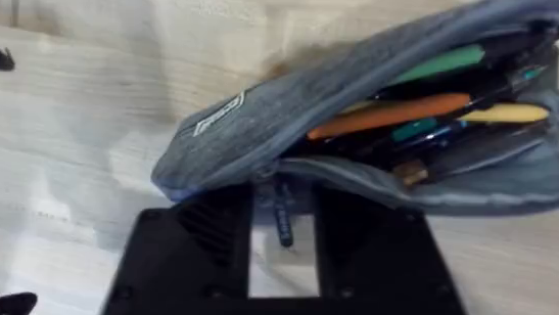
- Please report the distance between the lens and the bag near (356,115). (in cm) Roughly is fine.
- about 21cm
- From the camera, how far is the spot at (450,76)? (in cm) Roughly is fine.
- about 21cm
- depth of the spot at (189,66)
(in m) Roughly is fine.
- about 0.26m
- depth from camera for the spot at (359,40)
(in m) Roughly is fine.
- about 0.24m
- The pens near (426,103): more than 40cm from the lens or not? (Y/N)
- N
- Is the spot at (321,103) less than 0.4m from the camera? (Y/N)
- Y
